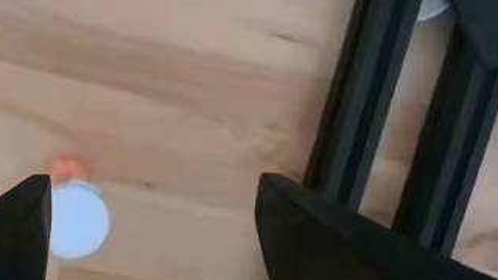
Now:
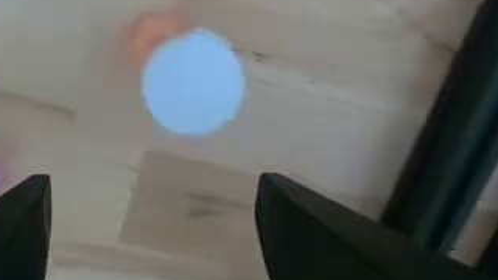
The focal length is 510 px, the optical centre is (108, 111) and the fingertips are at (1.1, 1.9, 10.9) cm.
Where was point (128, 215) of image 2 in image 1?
out of view
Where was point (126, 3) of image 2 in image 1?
[38, 149]
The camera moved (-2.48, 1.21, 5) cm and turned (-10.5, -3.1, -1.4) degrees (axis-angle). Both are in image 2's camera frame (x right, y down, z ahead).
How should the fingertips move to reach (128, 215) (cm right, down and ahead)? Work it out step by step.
Same point in image 1: out of view, so can't triangulate
Depth ≈ 20.9 cm
Right of the camera = (x − centre x) × depth / focal length = (128 − 108) × 20.9 / 510 = 0.8 cm
Down from the camera = (y − centre y) × depth / focal length = (215 − 111) × 20.9 / 510 = 4.3 cm
From the fingertips = (right, down, depth) − fingertips = (0.8, 4.3, 20.9) − (1.1, 1.9, 10.9) = (-0.3, 2.4, 10.0) cm
Between the fingers? no
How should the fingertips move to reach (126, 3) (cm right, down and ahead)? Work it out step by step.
Same point in image 1: (38, 149)
Lens distortion: small
With the camera's turn undone = (38, 149) rotated by (10.5, 3.1, 1.4) degrees = (66, 54)
Shift in x = 66 − 126 = -60 px
Pixels from centre = 66 − 108 = -42 px
Depth = (focal length × move right − pixels from centre × move ahead) / shift = (510 × (-2.48) − (-42) × 5) / (-60) = (-1264.8 − (-210)) / (-60) = -1054.8 / (-60) = 17.6 cm
Right of the camera = (x − centre x) × depth / focal length = (126 − 108) × 17.6 / 510 = 0.6 cm
Down from the camera = (y − centre y) × depth / focal length = (3 − 111) × 17.6 / 510 = -3.7 cm
From the fingertips = (right, down, depth) − fingertips = (0.6, -3.7, 17.6) − (1.1, 1.9, 10.9) = (-0.5, -5.6, 6.7) cm
Between the fingers? no
